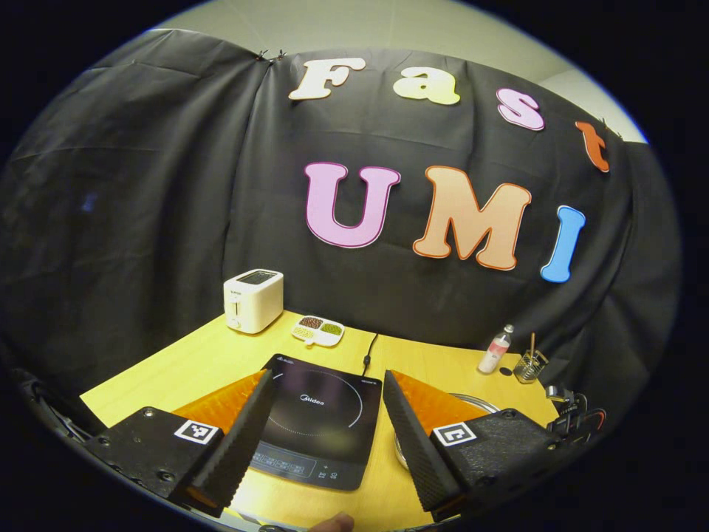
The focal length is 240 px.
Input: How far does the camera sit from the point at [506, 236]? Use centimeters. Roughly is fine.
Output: 62 cm
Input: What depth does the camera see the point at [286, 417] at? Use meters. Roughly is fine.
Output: 0.31 m
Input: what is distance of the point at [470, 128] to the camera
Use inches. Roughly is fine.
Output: 23 in
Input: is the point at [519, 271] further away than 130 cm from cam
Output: no
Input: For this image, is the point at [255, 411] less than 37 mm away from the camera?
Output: no
